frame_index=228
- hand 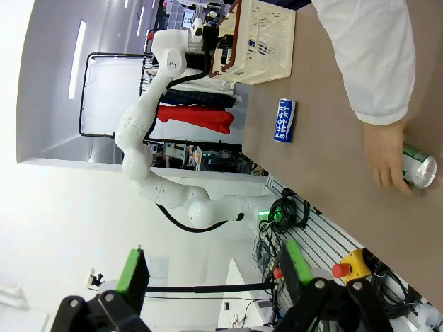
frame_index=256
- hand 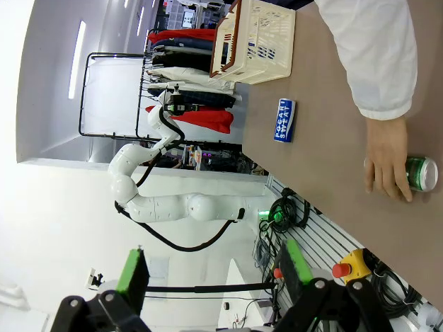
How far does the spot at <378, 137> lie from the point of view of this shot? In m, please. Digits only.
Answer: 0.33
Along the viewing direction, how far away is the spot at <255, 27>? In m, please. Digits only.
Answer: 0.73
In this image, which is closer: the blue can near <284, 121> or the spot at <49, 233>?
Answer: blue can near <284, 121>
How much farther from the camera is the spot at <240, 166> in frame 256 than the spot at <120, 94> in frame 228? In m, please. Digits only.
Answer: 1.50
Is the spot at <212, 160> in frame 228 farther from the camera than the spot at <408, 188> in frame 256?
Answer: Yes.
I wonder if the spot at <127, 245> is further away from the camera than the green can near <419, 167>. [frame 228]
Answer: Yes.
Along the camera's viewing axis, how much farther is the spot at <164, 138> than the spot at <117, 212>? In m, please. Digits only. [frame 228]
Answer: 0.89
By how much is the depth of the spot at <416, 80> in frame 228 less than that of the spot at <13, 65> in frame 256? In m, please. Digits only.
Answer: 1.12
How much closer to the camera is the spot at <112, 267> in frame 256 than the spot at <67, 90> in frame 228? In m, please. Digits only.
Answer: 0.71
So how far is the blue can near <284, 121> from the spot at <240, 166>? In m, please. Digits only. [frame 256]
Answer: 3.29
